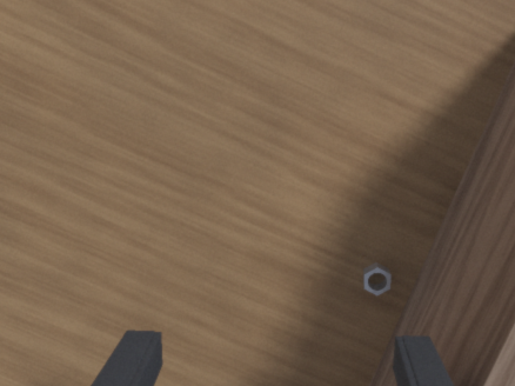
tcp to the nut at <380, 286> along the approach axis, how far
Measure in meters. In the gripper's forward direction, the gap from the tips to the nut at <380, 286> measures 0.052 meters.
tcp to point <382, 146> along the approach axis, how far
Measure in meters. In the gripper's forward direction, the gap from the tips to point <382, 146> measures 0.056 meters.
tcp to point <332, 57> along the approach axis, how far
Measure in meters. In the gripper's forward direction, the gap from the tips to point <332, 57> measures 0.058 meters.
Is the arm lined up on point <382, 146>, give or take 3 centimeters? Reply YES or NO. NO
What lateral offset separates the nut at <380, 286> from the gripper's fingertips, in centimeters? Taken left-right from the claw, the nut at <380, 286> is located 3.6 centimeters to the right.
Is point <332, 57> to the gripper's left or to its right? With respect to the fingers, point <332, 57> is located on the right.
